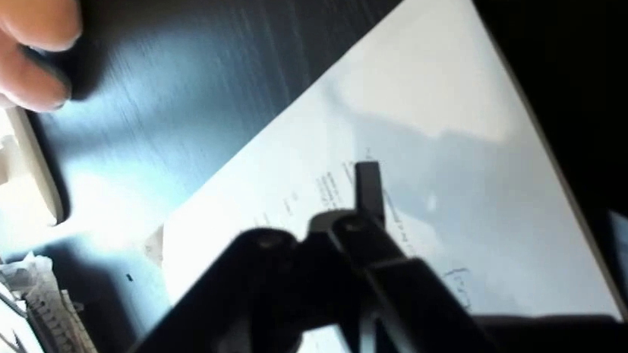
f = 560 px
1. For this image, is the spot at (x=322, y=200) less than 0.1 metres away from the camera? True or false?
False.
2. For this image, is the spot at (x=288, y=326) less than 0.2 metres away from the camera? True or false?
True.
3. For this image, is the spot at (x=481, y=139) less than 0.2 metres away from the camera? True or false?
True.
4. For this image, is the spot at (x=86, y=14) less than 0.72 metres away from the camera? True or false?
True.
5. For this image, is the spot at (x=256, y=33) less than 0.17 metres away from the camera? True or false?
False.
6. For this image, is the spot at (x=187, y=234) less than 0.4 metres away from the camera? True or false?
True.
